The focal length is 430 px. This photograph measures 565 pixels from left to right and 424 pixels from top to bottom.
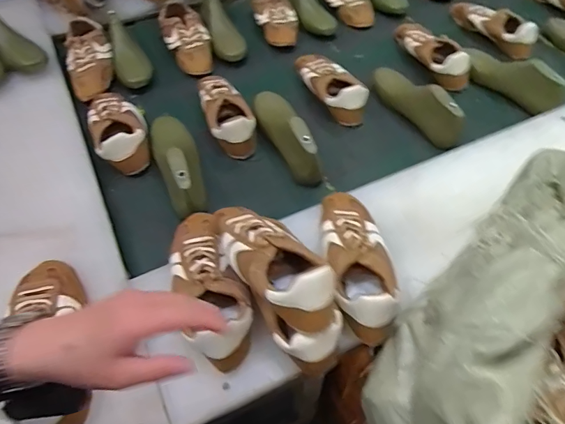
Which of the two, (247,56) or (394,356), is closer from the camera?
(394,356)

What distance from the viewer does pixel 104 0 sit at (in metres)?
1.104

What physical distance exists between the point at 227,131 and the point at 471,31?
2.668 feet

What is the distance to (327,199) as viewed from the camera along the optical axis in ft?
2.487

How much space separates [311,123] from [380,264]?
1.541ft

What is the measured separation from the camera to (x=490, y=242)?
508 millimetres

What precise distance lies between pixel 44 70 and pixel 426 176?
856 millimetres

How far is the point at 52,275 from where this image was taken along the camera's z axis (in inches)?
25.29

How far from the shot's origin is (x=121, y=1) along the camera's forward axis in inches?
45.01

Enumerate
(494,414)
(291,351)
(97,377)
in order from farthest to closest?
(291,351)
(494,414)
(97,377)

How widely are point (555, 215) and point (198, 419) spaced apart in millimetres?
519

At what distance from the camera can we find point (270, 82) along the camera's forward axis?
3.416 ft

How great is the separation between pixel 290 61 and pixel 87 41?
0.487m

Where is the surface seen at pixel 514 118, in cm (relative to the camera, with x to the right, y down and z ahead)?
(55.0, -22.2, 101.9)

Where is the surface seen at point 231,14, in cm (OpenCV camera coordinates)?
(-14.5, -55.8, 121.8)

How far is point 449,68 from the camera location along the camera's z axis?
1.031 m

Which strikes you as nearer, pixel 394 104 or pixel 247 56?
pixel 394 104

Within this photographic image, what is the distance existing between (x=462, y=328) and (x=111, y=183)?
0.695 m

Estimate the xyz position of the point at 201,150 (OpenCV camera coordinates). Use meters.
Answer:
(-0.167, -0.126, 0.889)

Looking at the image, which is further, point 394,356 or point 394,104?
point 394,104

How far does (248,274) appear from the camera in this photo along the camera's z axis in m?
0.555

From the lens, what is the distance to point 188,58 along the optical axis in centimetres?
108.7

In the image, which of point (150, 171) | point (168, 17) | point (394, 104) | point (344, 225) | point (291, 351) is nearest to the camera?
point (291, 351)
